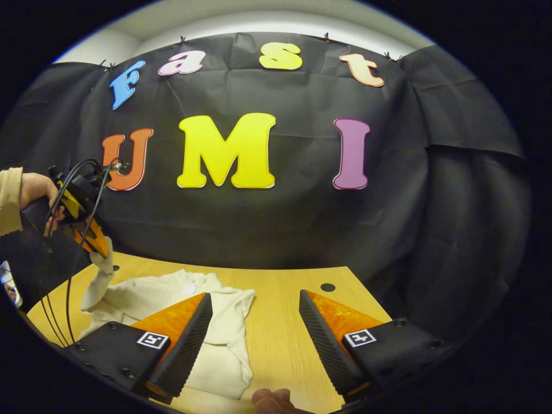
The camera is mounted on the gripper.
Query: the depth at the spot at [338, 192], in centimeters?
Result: It's 66.6 centimeters away.
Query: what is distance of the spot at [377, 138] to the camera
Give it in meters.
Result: About 0.630 meters from the camera.
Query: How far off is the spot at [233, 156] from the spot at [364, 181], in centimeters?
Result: It's about 50.7 centimeters.
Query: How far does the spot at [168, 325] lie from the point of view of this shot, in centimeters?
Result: Approximately 7.2 centimeters.
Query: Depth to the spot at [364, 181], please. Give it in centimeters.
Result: It's roughly 66.2 centimeters from the lens.
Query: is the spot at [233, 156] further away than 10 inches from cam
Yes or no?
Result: Yes.
